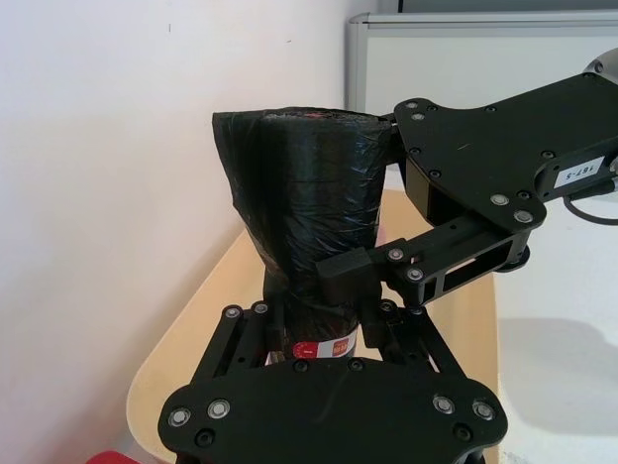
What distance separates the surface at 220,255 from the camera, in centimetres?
Around 43.7 cm

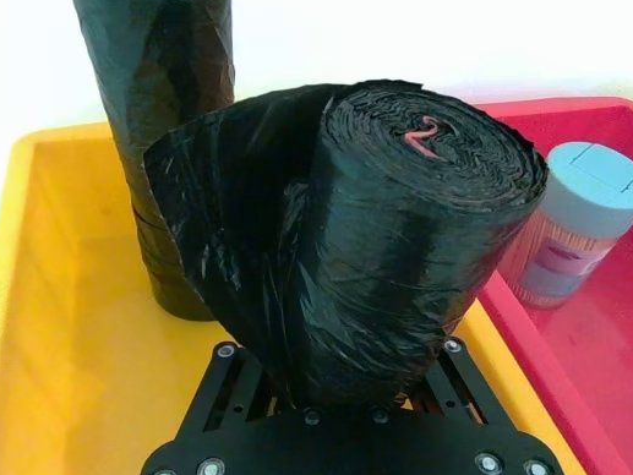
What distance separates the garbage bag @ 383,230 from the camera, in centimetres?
Around 8.1 cm

